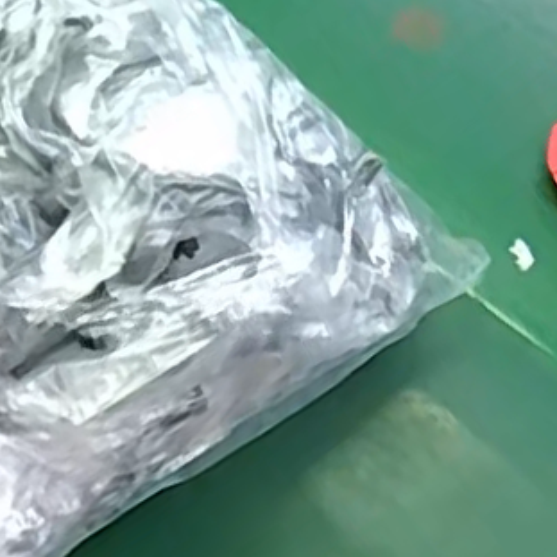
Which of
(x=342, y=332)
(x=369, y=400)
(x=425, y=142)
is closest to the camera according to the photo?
(x=342, y=332)

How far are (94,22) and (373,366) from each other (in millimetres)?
185

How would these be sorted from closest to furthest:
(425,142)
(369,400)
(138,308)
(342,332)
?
(138,308) < (342,332) < (369,400) < (425,142)

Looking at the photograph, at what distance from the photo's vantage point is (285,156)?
0.39 m

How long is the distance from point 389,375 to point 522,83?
6.84 inches

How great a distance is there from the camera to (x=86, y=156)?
35.7cm

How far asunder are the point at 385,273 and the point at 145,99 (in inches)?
4.44

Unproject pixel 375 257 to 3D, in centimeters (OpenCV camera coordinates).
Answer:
(3.7, -0.8, 40.1)

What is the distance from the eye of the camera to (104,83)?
373mm

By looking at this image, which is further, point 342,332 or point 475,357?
point 475,357

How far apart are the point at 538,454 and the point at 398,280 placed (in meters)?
0.10

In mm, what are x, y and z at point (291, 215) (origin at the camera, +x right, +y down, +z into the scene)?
(5, -23, 376)

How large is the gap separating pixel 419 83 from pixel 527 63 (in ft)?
0.18

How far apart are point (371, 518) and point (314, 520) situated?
0.077 feet

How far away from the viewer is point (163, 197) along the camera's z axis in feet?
1.15

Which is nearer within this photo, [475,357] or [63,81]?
[63,81]

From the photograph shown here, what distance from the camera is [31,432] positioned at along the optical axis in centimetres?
35.4

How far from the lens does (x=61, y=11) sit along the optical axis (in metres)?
0.38

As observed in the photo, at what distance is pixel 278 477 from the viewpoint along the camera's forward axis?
444 millimetres

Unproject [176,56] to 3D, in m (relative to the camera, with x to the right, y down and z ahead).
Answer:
(-0.038, -0.082, 0.387)

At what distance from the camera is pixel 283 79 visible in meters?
0.42

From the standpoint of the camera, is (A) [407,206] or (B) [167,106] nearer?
(B) [167,106]

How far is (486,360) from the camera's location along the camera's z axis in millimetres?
453
